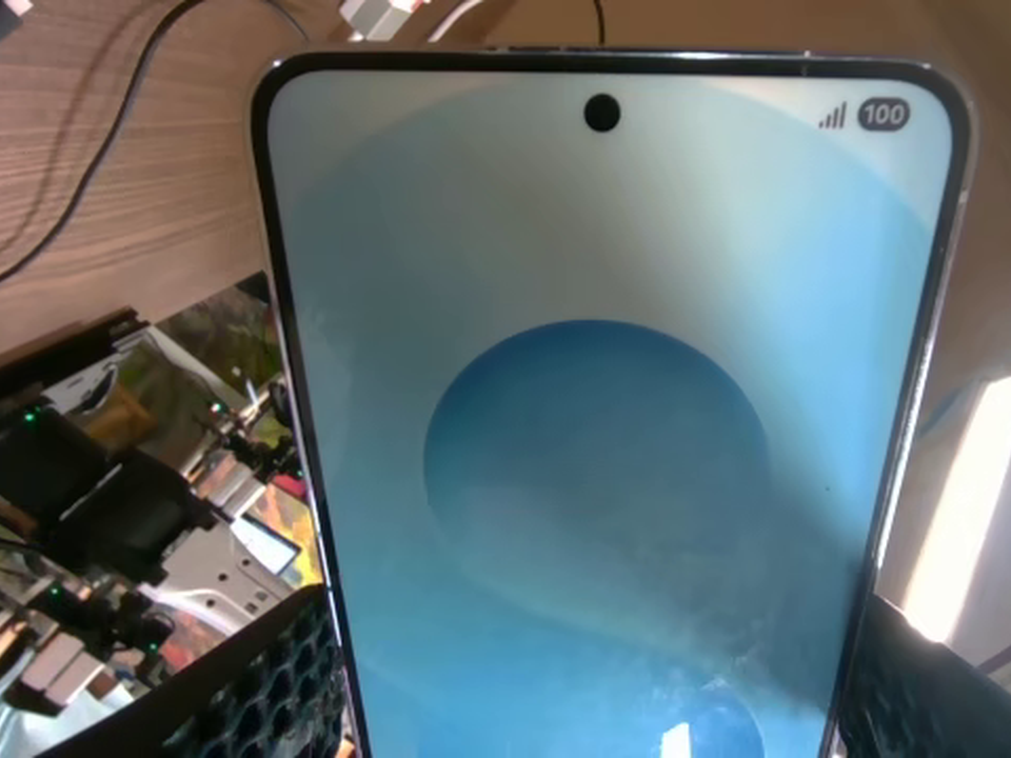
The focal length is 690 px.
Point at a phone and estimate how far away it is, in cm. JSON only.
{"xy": [607, 243], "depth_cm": 7.3}
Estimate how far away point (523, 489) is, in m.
0.085
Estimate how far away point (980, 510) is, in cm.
216.0
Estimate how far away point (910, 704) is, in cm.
7.3
